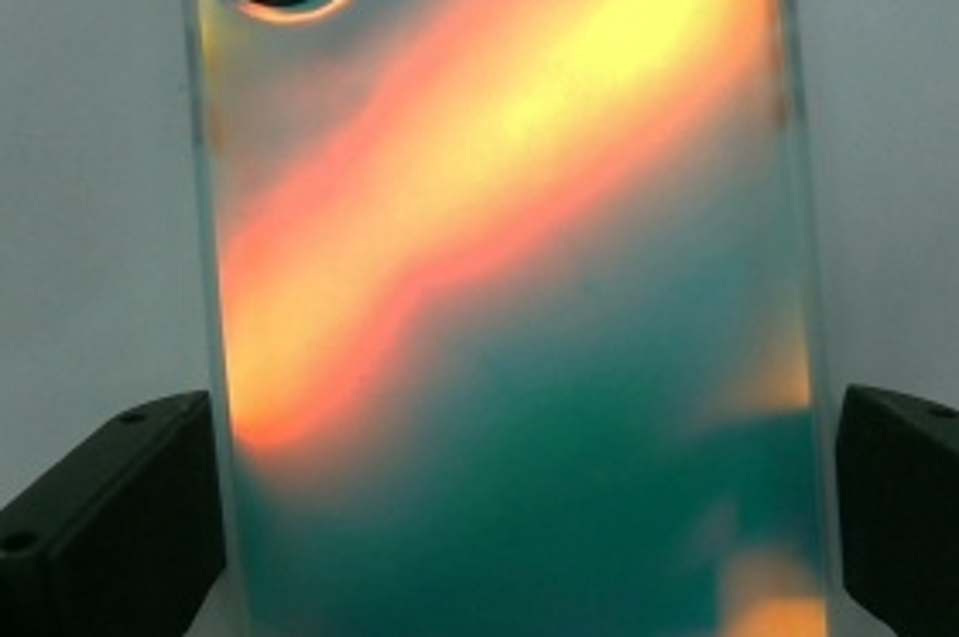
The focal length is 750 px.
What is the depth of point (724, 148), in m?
0.088
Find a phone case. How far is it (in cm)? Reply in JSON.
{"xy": [515, 388], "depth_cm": 8.8}
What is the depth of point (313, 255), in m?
0.088
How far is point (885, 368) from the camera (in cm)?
9.9
